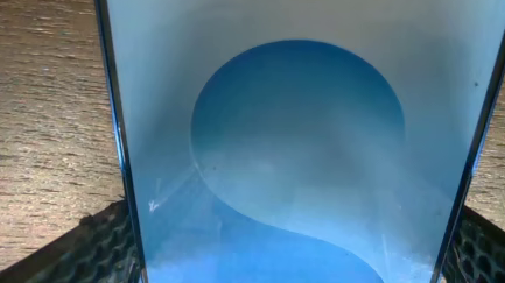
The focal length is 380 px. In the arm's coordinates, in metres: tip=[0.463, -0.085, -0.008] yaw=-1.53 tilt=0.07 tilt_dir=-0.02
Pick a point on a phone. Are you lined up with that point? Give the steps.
Phone: at (310, 1)
Going straight down, the gripper lands at: (295, 224)
Gap right in the image ≈ 0.001 m
Gap up in the image ≈ 0.056 m
Image right, in the arm's axes = (cos(yaw), sin(yaw)) = (cos(-1.53), sin(-1.53)) = (0.041, -0.999)
Image up, in the arm's axes = (-sin(yaw), cos(yaw)) = (0.999, 0.041)
Move = gap right × image right + gap up × image up = 0.001 × (0.041, -0.999) + 0.056 × (0.999, 0.041) = (0.056, 0.001) m
Target = tip + move = (0.463, -0.085) + (0.056, 0.001) = (0.519, -0.084) m
Distance to move = √(0.056² + 0.001²) = 0.056 m
Lined up (within 0.02 m)? 0.056 ≥ 0.02, so no
